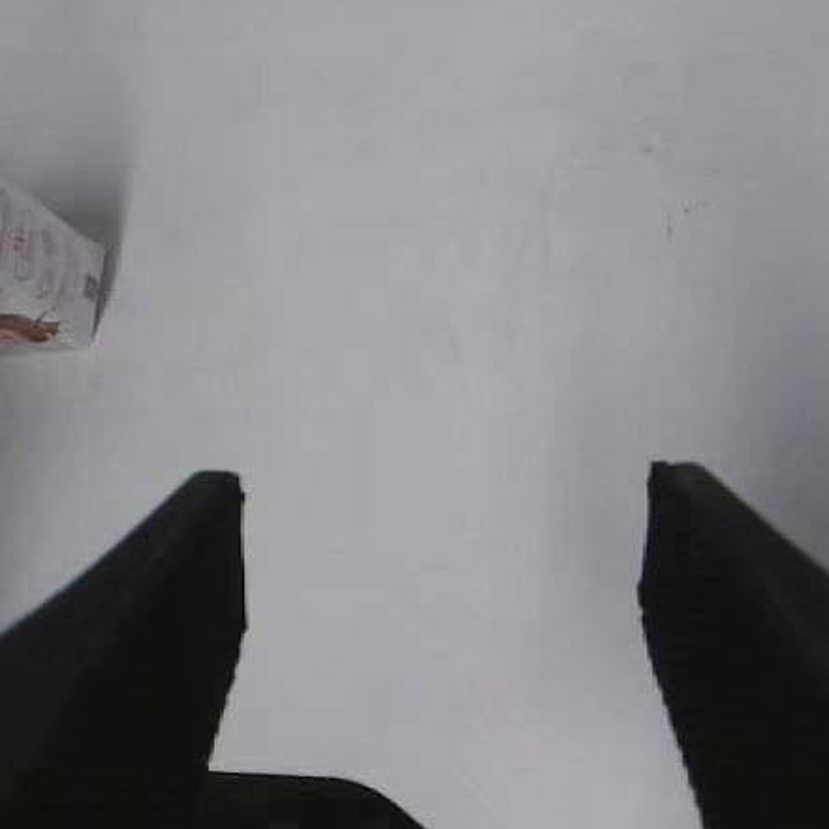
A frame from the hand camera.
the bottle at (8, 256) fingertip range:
302 mm
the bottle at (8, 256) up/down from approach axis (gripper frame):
down: 46 mm
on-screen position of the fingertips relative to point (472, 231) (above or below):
below
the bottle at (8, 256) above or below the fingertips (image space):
above
